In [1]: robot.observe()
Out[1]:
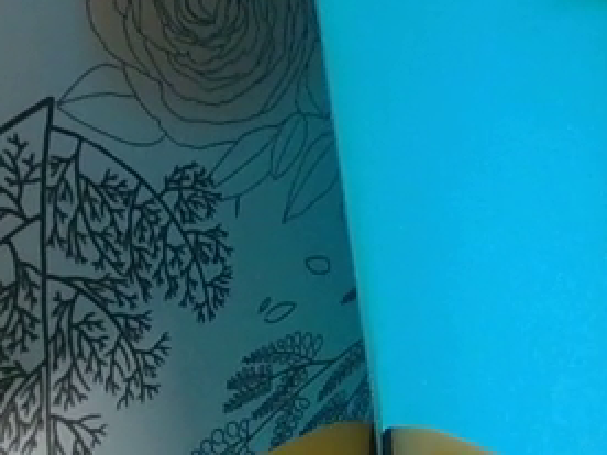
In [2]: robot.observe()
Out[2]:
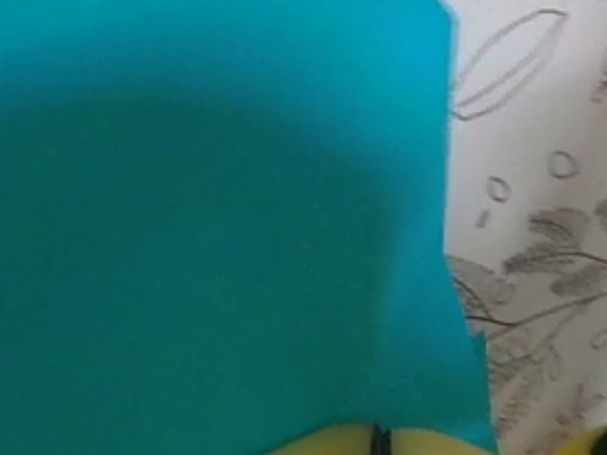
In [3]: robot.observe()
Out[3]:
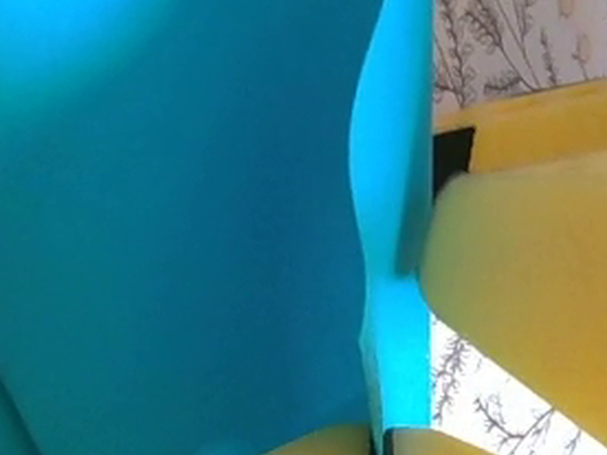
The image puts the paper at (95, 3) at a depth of 8.5cm.
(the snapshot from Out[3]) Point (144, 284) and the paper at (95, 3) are 3.0cm apart.
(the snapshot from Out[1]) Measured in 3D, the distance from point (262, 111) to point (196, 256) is 2.4cm.
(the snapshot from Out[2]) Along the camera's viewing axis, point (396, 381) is 9.3cm out.
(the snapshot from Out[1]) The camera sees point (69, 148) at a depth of 11.2cm.
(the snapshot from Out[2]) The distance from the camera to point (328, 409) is 8.8cm.
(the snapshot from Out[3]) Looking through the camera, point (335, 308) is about 9.6cm away.
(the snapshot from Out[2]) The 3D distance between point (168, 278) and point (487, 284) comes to 4.9cm.
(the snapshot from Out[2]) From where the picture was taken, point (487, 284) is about 10.6cm away.
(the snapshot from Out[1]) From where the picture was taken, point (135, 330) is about 12.1cm away.
